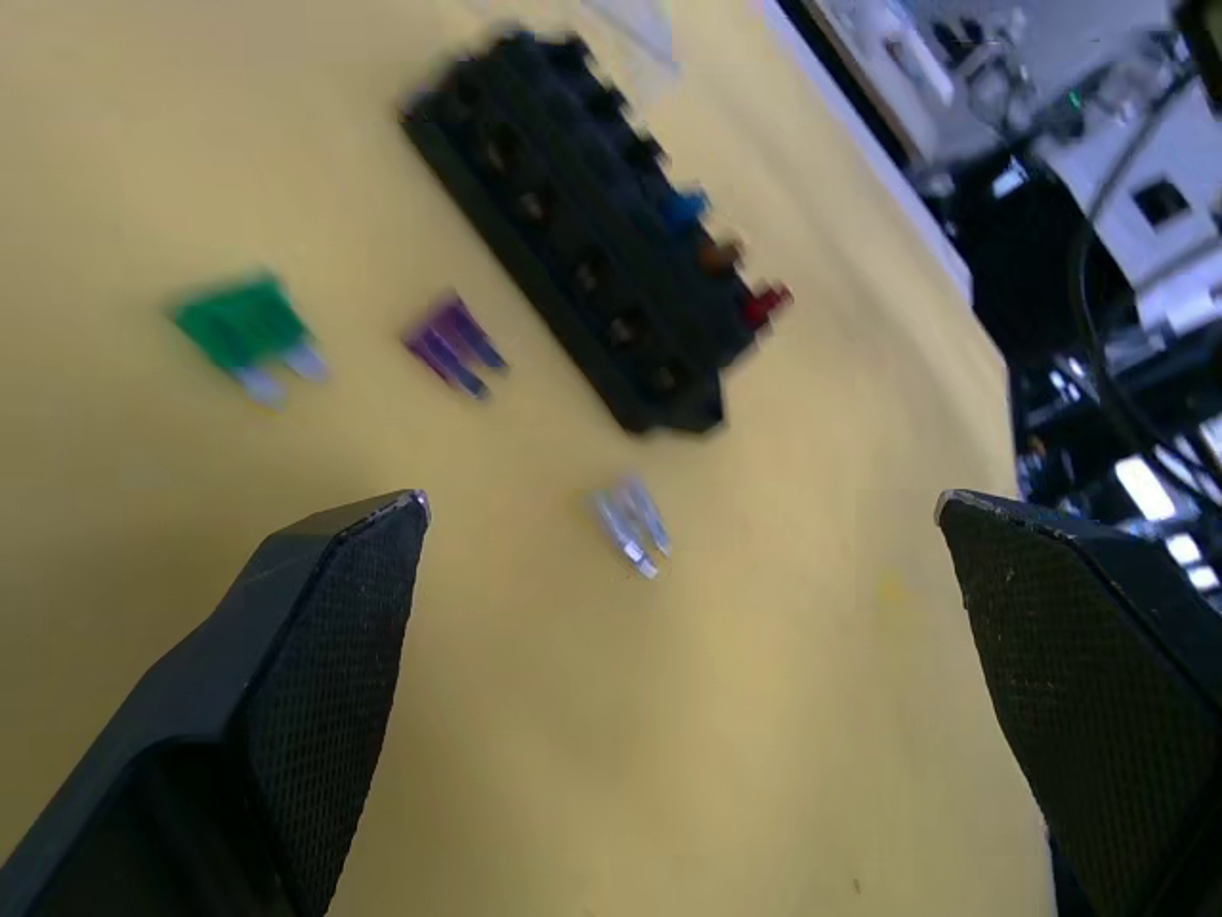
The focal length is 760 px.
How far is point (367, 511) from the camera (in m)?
0.087
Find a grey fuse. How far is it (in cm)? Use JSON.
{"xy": [634, 524], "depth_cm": 16.3}
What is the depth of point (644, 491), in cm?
17.1
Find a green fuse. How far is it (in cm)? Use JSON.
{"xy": [243, 329], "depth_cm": 11.7}
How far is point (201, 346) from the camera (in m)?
0.113
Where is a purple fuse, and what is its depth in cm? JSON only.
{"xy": [455, 341], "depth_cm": 15.2}
